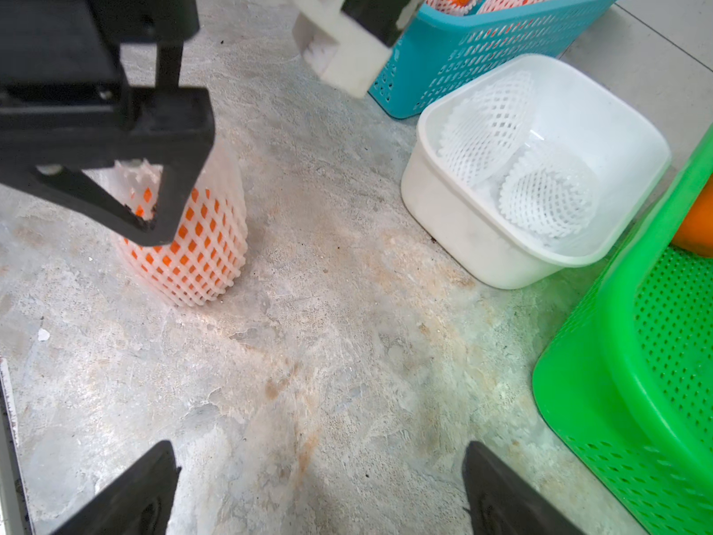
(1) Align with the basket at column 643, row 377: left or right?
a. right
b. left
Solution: a.
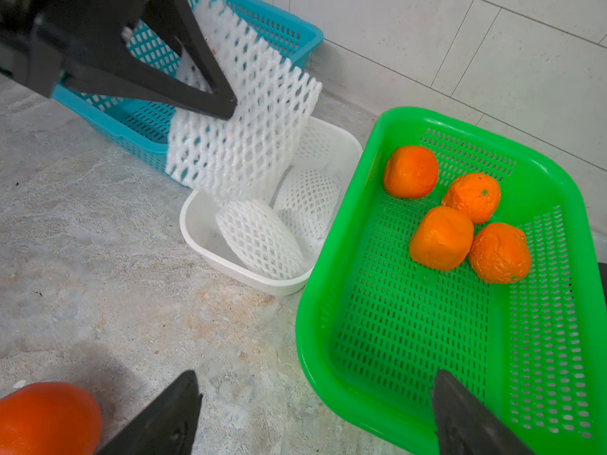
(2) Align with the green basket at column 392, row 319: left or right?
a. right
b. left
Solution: a.
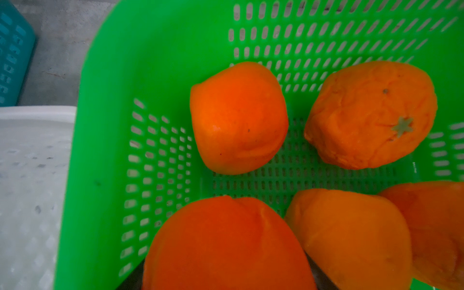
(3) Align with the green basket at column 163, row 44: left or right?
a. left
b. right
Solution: a.
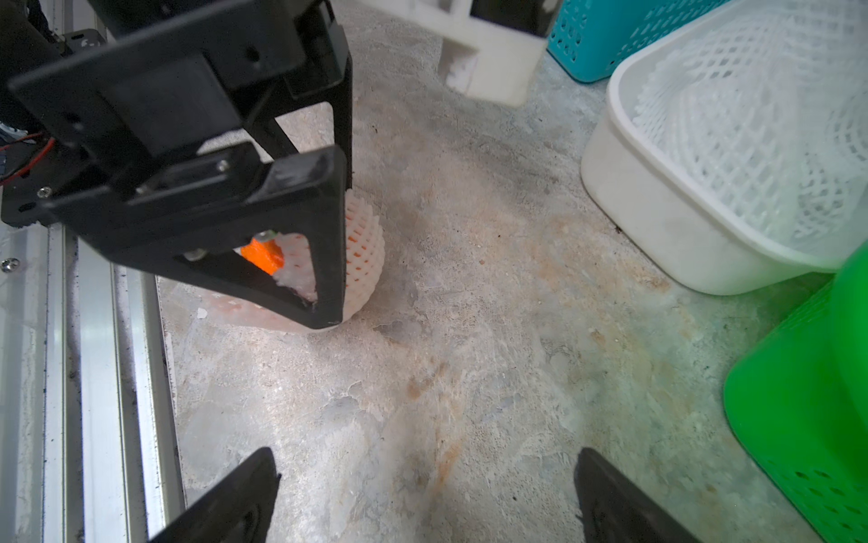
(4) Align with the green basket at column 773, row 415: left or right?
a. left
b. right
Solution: b.
